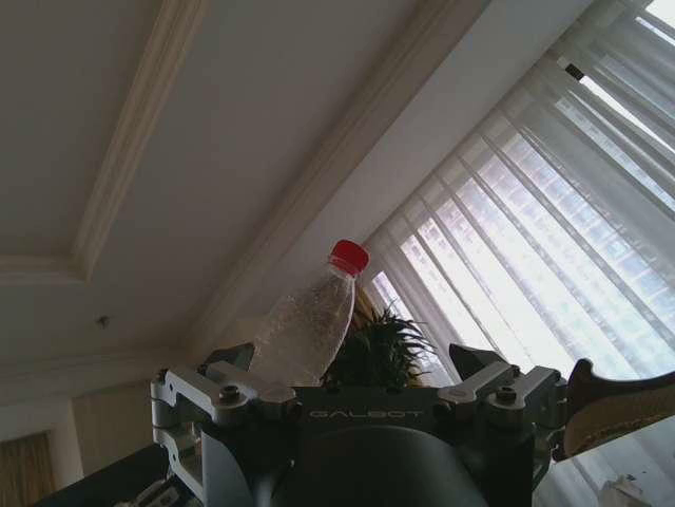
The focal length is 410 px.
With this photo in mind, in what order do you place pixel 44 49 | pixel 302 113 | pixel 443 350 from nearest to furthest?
pixel 44 49
pixel 302 113
pixel 443 350

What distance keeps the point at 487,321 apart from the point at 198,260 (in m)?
1.86

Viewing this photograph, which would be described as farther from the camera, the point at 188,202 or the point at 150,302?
the point at 150,302

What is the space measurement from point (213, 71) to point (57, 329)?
1880 millimetres

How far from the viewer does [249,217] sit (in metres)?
2.54

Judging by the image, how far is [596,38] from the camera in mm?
2210

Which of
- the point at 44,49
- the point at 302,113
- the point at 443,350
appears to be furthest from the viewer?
the point at 443,350

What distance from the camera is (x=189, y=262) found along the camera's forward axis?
8.524 ft

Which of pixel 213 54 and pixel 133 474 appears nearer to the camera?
pixel 213 54

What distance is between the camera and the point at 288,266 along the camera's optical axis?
277.3cm

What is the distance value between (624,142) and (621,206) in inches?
13.06

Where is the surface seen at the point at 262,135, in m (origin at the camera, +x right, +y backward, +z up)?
(-0.354, -2.047, 0.599)

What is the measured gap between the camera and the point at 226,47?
1573 mm

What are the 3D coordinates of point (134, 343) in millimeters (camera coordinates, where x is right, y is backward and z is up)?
(-1499, -3094, -658)

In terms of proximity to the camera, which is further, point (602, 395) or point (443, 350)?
point (443, 350)

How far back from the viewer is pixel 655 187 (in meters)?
2.01

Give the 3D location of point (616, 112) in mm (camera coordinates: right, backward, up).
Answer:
(1474, -2136, 750)

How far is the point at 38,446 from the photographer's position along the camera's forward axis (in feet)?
9.97

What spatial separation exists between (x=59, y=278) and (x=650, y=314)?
9.774 ft

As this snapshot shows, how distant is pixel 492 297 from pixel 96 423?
275.5 cm

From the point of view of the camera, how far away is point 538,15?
1948 mm

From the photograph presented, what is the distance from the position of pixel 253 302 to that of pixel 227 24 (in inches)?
73.98

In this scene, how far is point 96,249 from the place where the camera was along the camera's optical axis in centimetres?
208.6
